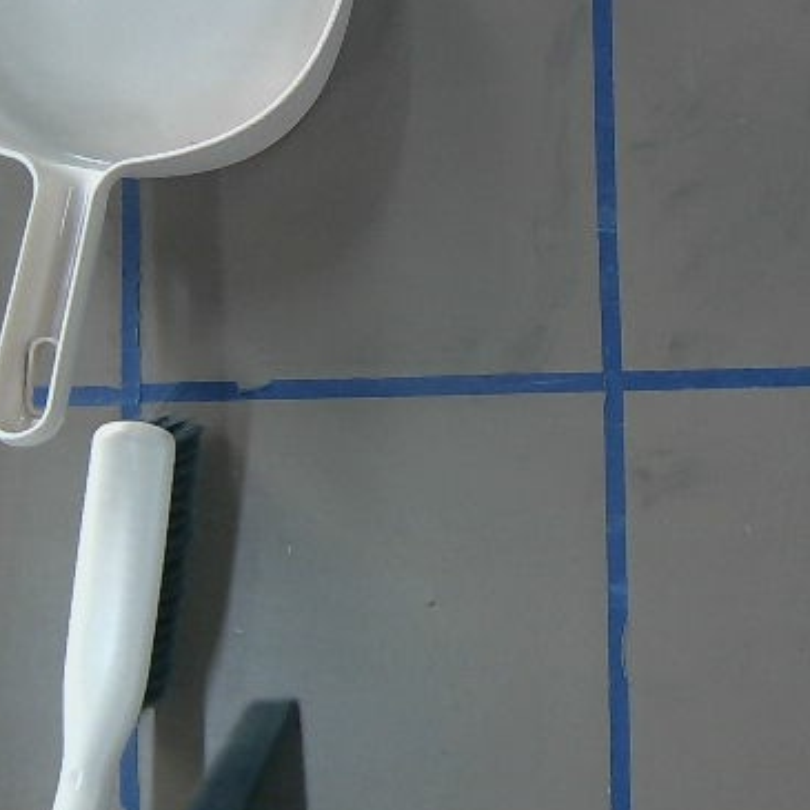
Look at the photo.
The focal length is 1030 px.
The side of the gripper that the handle at [38, 333] is on is the left.
In image space, the end effector points at the handle at [38, 333] after moving up.
Along the tool axis, the handle at [38, 333] sits beyond the tool tip by 30.2 centimetres.
